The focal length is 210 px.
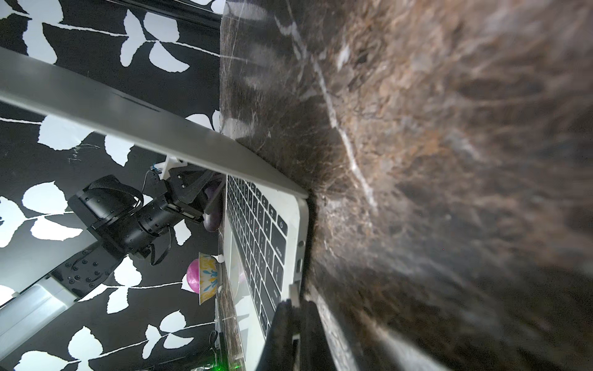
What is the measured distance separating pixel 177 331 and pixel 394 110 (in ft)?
2.975

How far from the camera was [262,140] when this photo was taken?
200mm

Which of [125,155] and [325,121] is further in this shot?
[125,155]

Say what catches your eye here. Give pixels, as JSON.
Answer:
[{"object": "wireless mouse receiver", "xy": [294, 293]}]

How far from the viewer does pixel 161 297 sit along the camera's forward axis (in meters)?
0.666

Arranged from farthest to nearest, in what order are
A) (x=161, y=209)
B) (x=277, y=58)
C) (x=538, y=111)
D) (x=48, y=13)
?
1. (x=48, y=13)
2. (x=161, y=209)
3. (x=277, y=58)
4. (x=538, y=111)

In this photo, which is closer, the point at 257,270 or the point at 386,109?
the point at 386,109

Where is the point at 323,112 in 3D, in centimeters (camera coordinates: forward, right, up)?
(10.4, 1.5, 3.6)

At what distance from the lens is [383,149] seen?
71 millimetres

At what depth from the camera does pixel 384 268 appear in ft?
0.230

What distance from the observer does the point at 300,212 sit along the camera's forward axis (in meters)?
0.107

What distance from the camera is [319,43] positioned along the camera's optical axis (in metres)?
0.107

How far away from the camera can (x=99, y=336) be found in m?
0.618

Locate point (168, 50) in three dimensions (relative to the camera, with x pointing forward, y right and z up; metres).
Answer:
(0.543, -0.327, 0.343)

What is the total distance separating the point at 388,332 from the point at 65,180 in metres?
0.747

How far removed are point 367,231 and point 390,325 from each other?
29 mm

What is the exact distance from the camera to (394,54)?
0.066 meters
